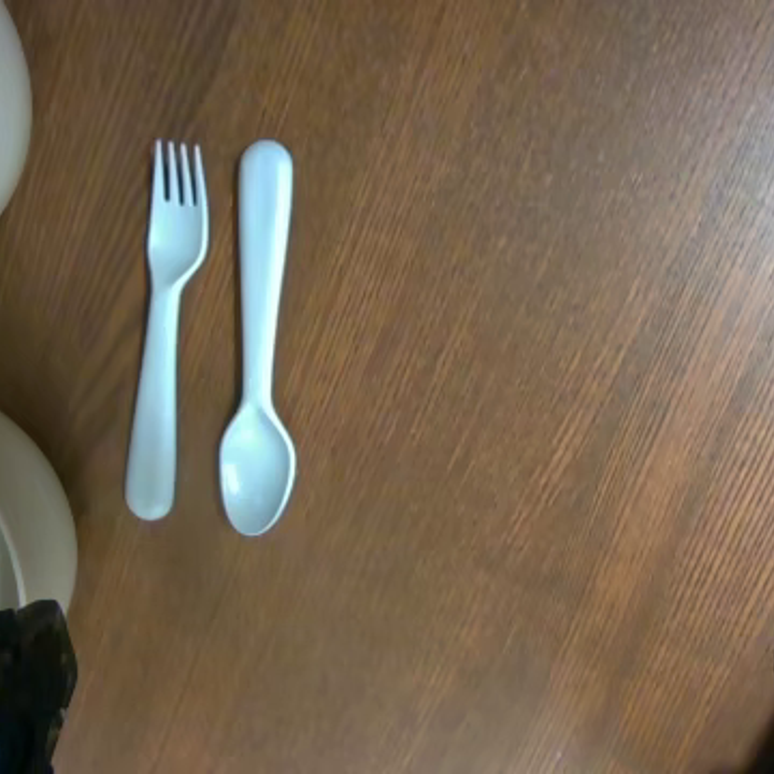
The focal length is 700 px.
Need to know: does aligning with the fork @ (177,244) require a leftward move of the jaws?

yes

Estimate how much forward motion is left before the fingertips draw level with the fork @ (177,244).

21.5cm

